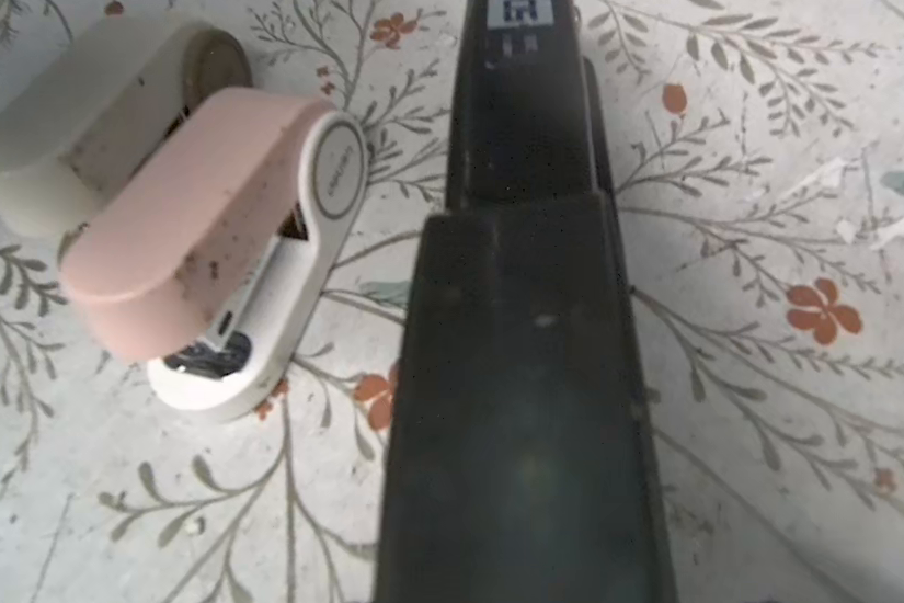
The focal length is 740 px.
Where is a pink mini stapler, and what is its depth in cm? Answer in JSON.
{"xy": [195, 271], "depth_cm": 12.9}
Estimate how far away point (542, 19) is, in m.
0.145
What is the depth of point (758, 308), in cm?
15.2
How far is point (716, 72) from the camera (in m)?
0.188
